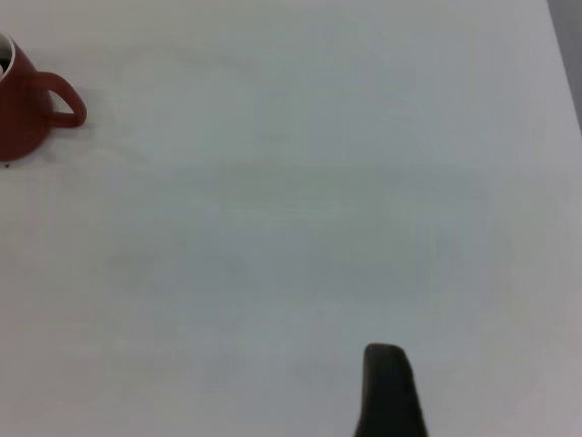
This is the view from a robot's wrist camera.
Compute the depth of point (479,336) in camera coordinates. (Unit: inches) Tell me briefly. From the viewpoint of this photo, point (479,336) is 19.3 in away.
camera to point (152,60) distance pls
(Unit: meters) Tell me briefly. The camera sees point (152,60) at a depth of 0.622 m.
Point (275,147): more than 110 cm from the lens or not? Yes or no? no
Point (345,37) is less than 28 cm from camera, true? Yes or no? no
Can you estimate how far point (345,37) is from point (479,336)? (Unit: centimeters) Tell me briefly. Straight-line distance, point (479,336) to point (345,37): 33.3 cm.
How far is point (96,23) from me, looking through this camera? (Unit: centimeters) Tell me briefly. Point (96,23) appears at a camera distance of 64.5 cm.
